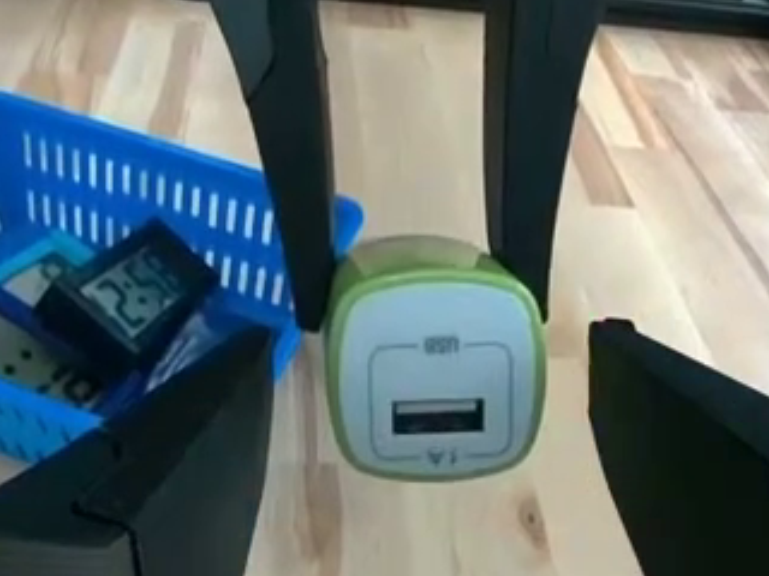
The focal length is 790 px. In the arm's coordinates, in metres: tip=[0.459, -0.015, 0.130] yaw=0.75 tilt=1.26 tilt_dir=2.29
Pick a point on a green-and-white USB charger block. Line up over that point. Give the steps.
Green-and-white USB charger block: at (433, 334)
Going straight down, the gripper lands at: (449, 365)
Error right in the picture: about -0.003 m
Error up in the picture: about -0.002 m
Picture right, in the arm's axes = (cos(yaw), sin(yaw)) = (cos(0.75), sin(0.75)) = (0.732, 0.682)
Picture up, in the arm's axes = (-sin(yaw), cos(yaw)) = (-0.682, 0.732)
Move = error right * picture right + error up * picture up = -0.003 * (0.732, 0.682) + (-0.002) * (-0.682, 0.732) = (-0.001, -0.004) m
Goal = tip + move = (0.459, -0.015) + (-0.001, -0.004) = (0.458, -0.019) m
Distance to move = sqrt((-0.001)^2 + (-0.004)^2) = 0.004 m
Lined up before the move (within 0.02 m)? 0.004 < 0.02, so yes
